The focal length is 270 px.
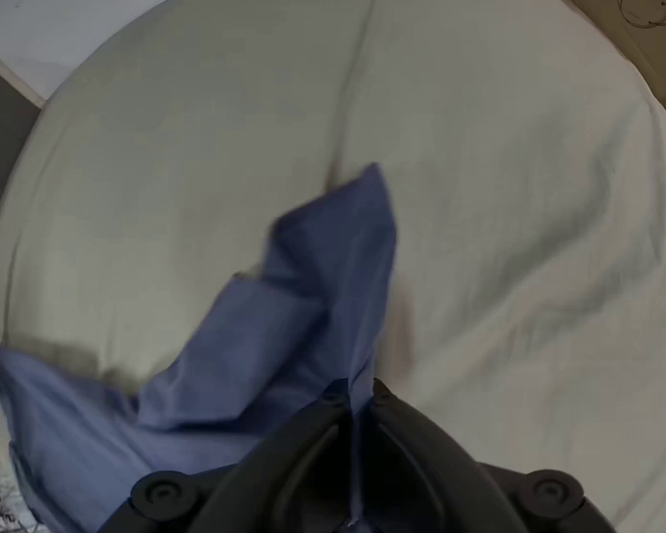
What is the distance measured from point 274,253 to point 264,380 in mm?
61

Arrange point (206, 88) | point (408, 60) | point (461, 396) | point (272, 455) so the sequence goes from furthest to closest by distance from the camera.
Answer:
point (206, 88) > point (408, 60) > point (461, 396) > point (272, 455)

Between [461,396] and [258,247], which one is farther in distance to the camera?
[258,247]

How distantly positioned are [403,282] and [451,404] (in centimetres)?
5.8

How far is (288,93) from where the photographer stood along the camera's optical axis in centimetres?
15.8

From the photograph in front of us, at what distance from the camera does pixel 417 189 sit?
126mm

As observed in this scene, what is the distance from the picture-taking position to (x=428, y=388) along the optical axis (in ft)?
0.34

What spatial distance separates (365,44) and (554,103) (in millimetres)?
146

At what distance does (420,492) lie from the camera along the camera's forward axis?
5.2 centimetres

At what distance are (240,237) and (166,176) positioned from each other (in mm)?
87

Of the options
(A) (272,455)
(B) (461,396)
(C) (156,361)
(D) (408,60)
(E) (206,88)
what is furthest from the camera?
(E) (206,88)

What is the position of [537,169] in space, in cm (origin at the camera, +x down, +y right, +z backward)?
(-5.4, 11.2, -11.7)

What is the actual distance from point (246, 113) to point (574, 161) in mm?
212

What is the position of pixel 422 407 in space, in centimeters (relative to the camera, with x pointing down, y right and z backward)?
(6.0, 3.7, -10.2)

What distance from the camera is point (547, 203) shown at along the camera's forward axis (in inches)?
4.40

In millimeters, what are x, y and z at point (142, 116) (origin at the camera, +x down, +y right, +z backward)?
(-140, -181, -193)

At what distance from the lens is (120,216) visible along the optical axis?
0.536 feet

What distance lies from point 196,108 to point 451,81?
186mm

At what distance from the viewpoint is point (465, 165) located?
0.12 metres

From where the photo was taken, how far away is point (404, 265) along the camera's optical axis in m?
0.12

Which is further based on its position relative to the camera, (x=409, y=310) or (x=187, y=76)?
(x=187, y=76)

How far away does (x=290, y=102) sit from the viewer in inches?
6.13

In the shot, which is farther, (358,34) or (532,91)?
(358,34)
